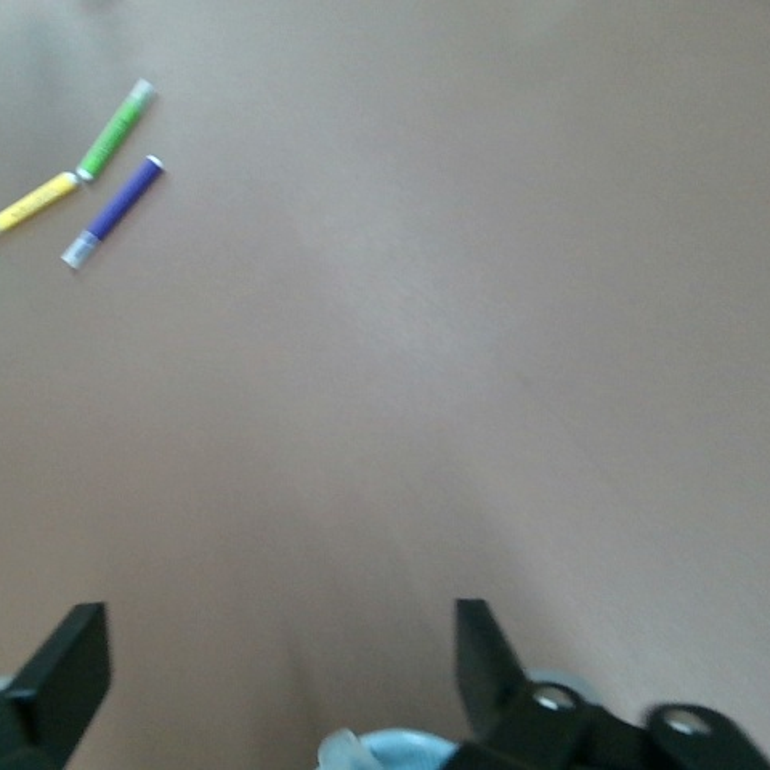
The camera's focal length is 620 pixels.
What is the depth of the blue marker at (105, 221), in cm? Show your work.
Real size ≈ 13.1 cm
Opposite edges: (69, 263), (158, 160)
Size in pixels = √((158 − 69)² + (263 − 160)²) = 136 px
Distance = focal length × real size / size in pixels = 620 × 13.1 / 136 = 59.7 cm
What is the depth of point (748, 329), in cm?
33.4
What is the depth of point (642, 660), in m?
0.284
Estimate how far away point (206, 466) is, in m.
0.424
